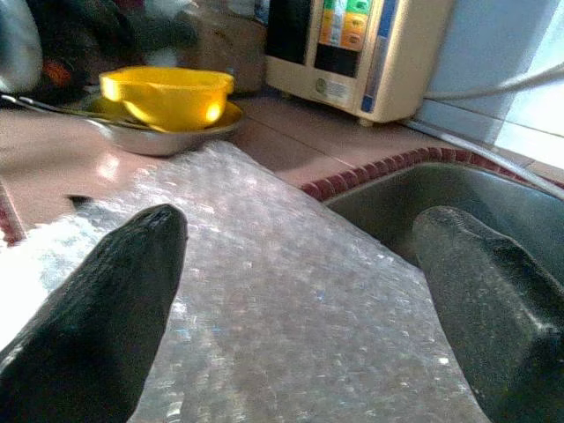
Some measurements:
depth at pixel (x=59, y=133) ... 36.1 centimetres
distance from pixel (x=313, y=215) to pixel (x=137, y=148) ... 21.1 centimetres
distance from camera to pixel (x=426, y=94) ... 53.6 centimetres
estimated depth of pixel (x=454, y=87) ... 51.3 centimetres
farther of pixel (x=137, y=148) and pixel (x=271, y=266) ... Pixel (x=137, y=148)
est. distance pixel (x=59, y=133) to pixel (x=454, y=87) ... 51.4 centimetres
